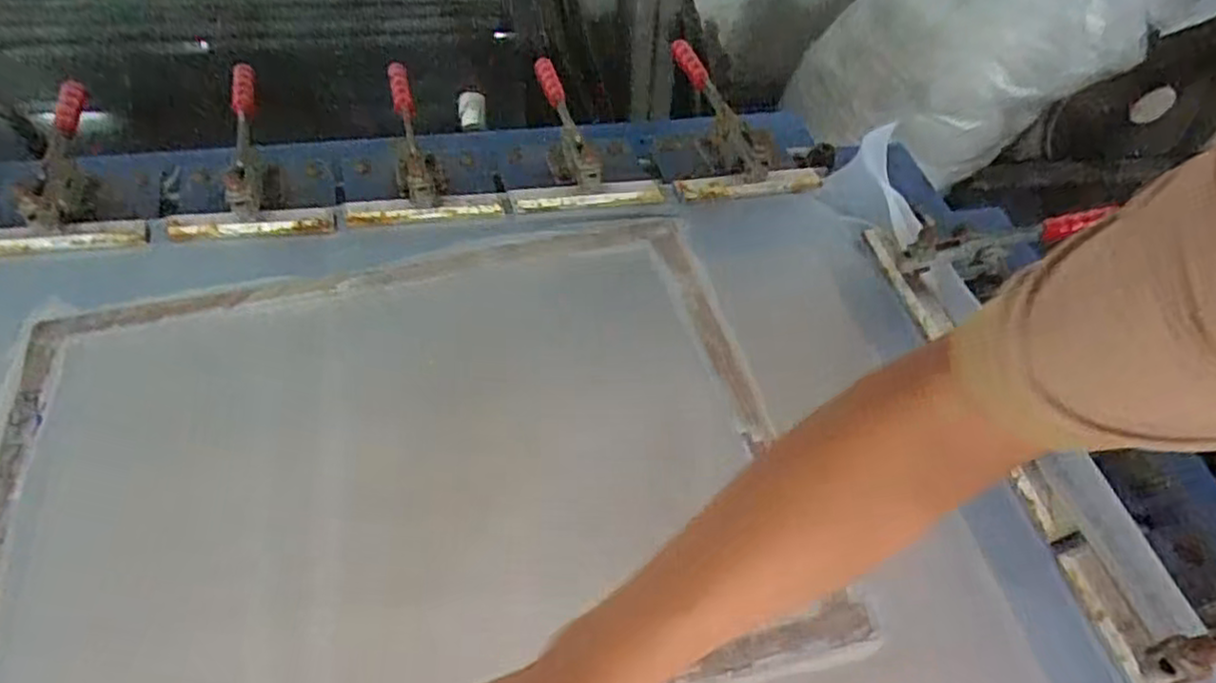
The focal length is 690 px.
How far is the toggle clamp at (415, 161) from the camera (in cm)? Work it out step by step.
Edge pixels: (387, 66), (437, 207)
Actual size ≈ 15.0 cm
Size in the image = √((437 - 387)² + (207 - 66)²) = 150 px
Depth = focal length × actual size / size in the image = 690 × 15.0 / 150 = 69.0 cm
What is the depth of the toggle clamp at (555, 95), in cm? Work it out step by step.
Edge pixels: (535, 60), (596, 188)
Actual size ≈ 14.5 cm
Size in the image = √((596 - 535)² + (188 - 60)²) = 142 px
Depth = focal length × actual size / size in the image = 690 × 14.5 / 142 = 70.5 cm
